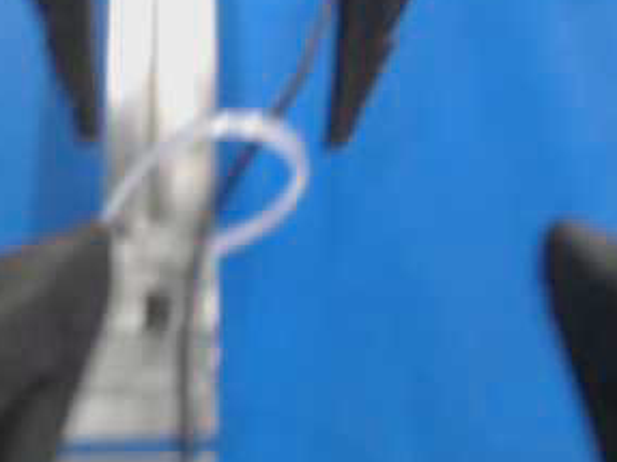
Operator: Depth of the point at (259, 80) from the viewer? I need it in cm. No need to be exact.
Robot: 44
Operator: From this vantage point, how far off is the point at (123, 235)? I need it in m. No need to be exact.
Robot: 0.36
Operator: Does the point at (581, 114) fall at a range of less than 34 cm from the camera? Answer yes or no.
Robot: no
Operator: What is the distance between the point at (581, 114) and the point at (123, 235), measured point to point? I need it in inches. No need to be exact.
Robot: 7
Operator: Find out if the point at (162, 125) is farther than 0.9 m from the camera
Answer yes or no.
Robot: no
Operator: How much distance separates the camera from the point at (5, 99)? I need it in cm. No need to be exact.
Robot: 42
